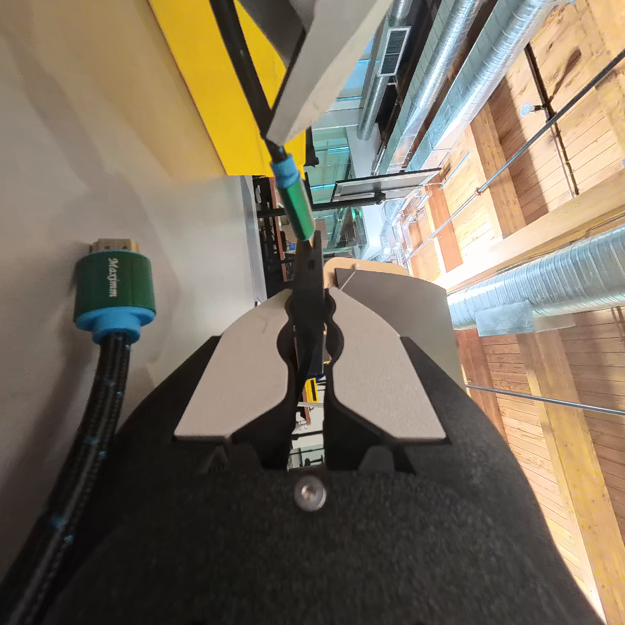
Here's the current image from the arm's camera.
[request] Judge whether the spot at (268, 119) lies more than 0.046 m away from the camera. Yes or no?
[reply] yes
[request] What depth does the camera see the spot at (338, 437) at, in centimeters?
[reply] 7.5
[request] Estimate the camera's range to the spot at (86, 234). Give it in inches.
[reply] 3.6
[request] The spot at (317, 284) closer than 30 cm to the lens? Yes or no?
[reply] yes
